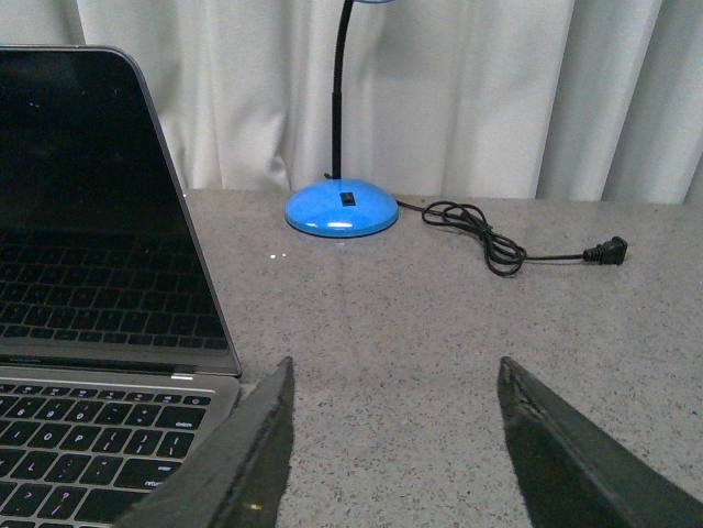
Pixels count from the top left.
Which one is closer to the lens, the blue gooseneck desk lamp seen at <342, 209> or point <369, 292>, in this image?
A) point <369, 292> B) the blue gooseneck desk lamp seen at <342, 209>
A
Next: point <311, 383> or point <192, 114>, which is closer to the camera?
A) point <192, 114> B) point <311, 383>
B
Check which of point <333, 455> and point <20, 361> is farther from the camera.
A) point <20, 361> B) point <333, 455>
A
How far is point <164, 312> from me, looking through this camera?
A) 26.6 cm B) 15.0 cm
A
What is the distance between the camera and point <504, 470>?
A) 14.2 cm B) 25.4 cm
B
